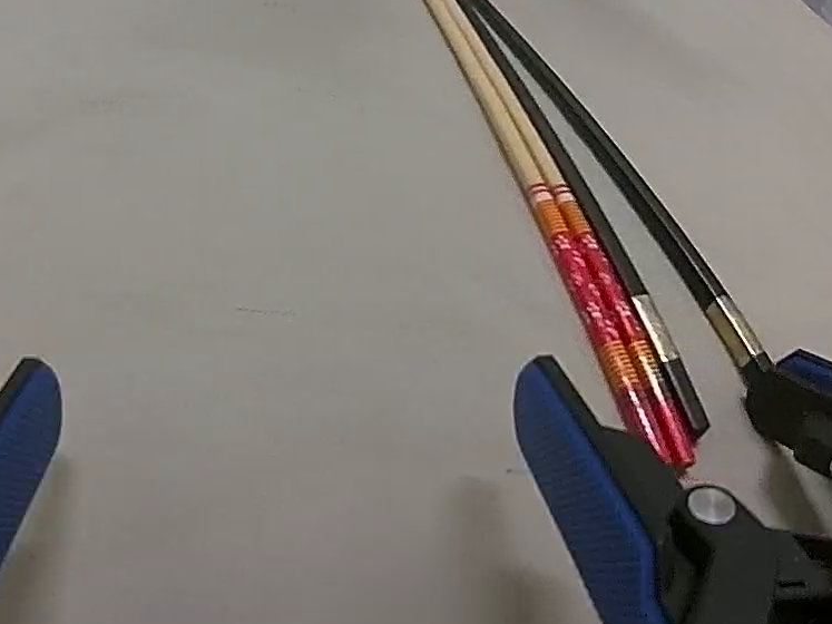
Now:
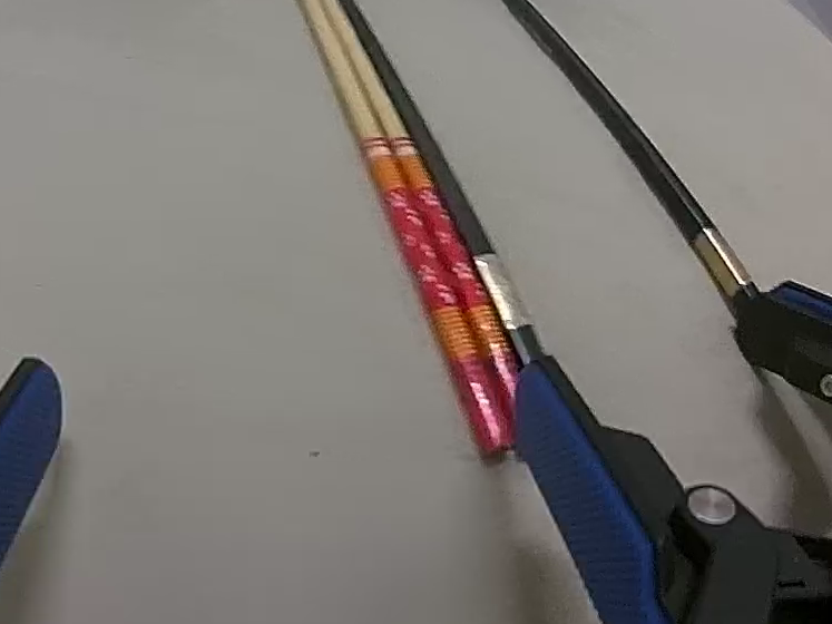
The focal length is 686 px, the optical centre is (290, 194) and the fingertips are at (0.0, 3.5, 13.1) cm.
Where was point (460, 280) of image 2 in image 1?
[622, 317]
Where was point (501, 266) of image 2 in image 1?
[652, 305]
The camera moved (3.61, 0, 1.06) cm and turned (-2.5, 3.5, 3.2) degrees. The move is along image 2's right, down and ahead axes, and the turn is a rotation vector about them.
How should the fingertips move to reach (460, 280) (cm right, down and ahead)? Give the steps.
Match in image 1: (622, 317)
Lens distortion: too large to triangulate
Depth ≈ 15.0 cm
Right of the camera = (x - centre x) * depth / focal length = (460 - 290) * 15.0 / 686 = 3.7 cm
Down from the camera = (y - centre y) * depth / focal length = (280 - 194) * 15.0 / 686 = 1.9 cm
From the fingertips = (right, down, depth) - fingertips = (3.7, 1.9, 15.0) - (0.0, 3.5, 13.1) = (3.7, -1.6, 1.9) cm
If I closed now, would that point be between the fingertips? no
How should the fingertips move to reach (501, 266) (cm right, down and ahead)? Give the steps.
Match in image 1: (652, 305)
Lens distortion: too large to triangulate
Depth ≈ 15.4 cm
Right of the camera ≈ 4.9 cm
Down from the camera ≈ 1.7 cm
From the fingertips = (right, down, depth) - fingertips = (4.9, 1.7, 15.4) - (0.0, 3.5, 13.1) = (4.9, -1.8, 2.3) cm
If I closed now, would that point be between the fingertips? no
